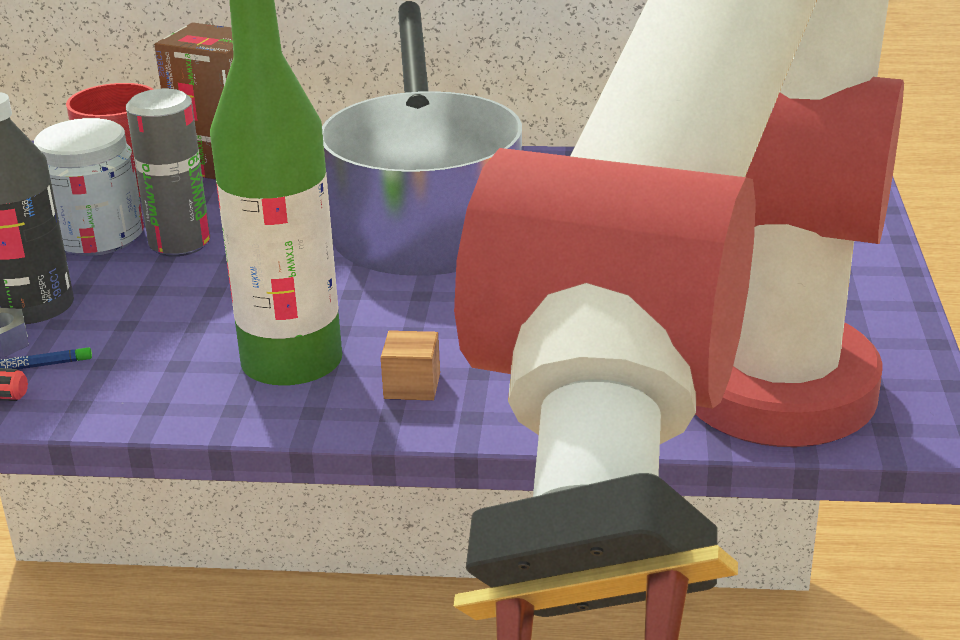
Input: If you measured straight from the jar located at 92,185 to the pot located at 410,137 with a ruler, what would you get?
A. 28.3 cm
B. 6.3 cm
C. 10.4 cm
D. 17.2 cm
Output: A. 28.3 cm
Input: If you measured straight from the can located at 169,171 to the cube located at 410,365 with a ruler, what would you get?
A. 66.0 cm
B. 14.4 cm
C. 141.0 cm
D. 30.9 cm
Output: D. 30.9 cm
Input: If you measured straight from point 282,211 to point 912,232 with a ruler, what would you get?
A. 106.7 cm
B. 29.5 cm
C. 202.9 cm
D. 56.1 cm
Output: D. 56.1 cm
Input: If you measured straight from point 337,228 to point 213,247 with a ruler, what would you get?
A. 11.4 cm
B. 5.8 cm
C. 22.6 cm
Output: A. 11.4 cm
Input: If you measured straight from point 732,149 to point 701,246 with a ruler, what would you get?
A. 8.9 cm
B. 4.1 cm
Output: A. 8.9 cm
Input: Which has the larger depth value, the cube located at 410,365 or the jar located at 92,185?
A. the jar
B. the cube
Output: A. the jar
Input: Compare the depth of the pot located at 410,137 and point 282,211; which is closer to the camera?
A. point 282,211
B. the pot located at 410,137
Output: A. point 282,211
